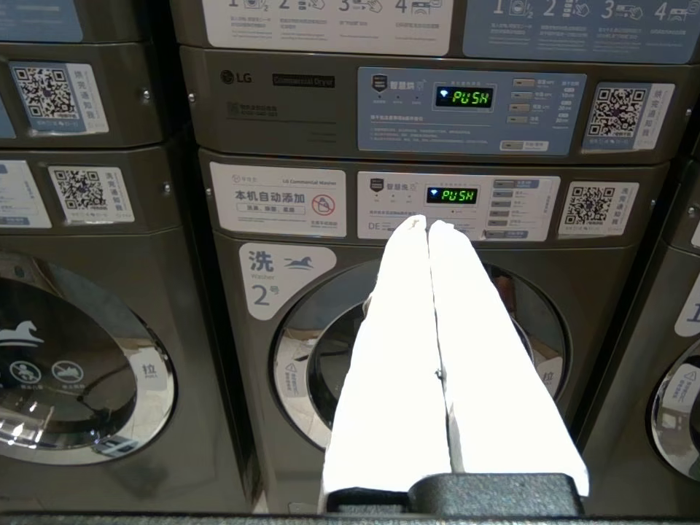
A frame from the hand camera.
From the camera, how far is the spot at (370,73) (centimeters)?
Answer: 58.4 centimeters
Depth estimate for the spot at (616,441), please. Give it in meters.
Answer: 0.940 meters
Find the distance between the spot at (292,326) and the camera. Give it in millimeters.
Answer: 832 millimeters
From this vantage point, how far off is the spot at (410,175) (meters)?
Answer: 0.654 meters
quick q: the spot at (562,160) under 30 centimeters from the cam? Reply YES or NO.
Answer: NO
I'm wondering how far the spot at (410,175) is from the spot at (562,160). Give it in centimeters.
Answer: 20.8 centimeters
